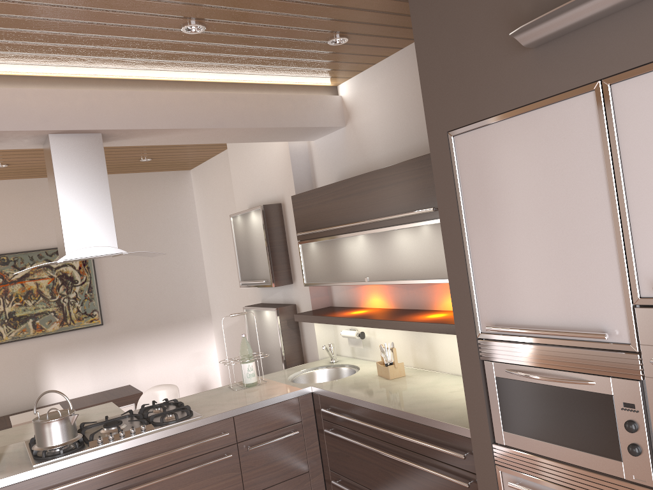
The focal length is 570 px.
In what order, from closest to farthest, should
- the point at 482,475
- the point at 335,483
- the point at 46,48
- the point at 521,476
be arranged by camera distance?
the point at 521,476 → the point at 482,475 → the point at 46,48 → the point at 335,483

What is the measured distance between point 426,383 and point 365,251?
768mm

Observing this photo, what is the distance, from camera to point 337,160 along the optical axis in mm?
3743

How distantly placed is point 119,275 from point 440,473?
13.8ft

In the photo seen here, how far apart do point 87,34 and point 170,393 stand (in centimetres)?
262

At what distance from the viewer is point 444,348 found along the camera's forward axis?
310 cm

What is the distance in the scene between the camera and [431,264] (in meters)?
2.66

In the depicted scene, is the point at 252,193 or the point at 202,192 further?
the point at 202,192

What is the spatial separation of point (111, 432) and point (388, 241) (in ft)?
5.60

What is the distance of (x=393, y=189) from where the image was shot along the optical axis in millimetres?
2815

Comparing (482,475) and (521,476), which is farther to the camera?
(482,475)

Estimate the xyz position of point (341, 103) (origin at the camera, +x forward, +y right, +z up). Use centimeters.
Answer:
(362, 10, 91)

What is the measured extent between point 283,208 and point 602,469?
285 cm

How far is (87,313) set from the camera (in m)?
5.44

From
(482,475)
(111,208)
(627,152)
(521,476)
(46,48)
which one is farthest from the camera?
(111,208)

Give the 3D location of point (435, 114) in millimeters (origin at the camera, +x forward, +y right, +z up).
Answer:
(2110, 408, 486)

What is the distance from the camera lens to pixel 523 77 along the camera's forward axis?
5.81 ft

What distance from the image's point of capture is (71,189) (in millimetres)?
2801

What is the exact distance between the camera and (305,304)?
4.03 m

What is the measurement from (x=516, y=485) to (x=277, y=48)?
2194 mm

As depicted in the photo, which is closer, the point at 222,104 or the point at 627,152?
the point at 627,152

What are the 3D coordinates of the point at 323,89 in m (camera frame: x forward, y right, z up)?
(3.59, -0.02, 0.99)

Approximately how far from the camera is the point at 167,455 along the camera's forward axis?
2773mm
